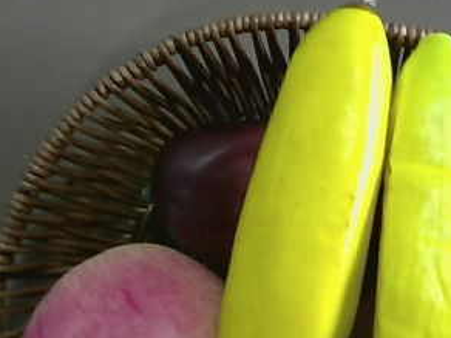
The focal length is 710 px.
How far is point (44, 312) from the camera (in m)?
0.243
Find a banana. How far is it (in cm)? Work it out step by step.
Position in the image: (305, 226)
Edge pixels: (240, 217), (367, 242)
Apparent size = sqrt((367 - 240)**2 + (242 - 217)**2) = 129 px
Physical size ~ 4.0 cm
Distance from the camera = focal length * physical size / apparent size = 710 * 4.0 / 129 = 22.0 cm
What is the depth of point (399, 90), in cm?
23.4
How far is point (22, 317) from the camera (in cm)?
27.5
